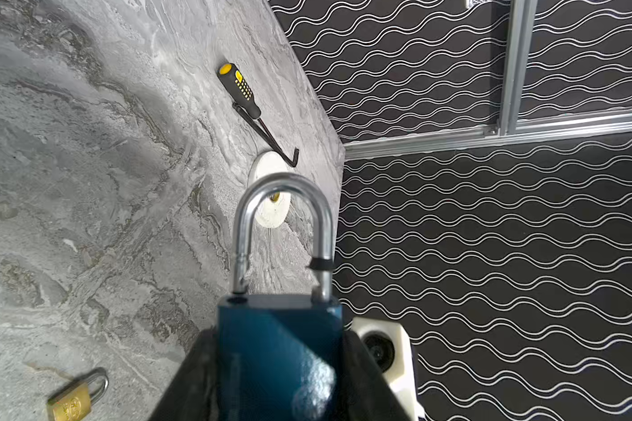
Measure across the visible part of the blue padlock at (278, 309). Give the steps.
Real size ≈ 3.4 cm
Edge pixels: (218, 309), (340, 309)
Size in the image = 340 - 218 = 122 px
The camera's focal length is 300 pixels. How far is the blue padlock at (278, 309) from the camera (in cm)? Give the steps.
Depth = focal length · real size / size in the image = 300 · 3.4 / 122 = 8.4 cm
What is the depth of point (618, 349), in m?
0.483
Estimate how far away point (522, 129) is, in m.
0.706
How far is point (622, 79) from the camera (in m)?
0.580
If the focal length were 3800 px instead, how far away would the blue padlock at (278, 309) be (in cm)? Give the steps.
Depth = focal length · real size / size in the image = 3800 · 3.4 / 122 = 105.9 cm
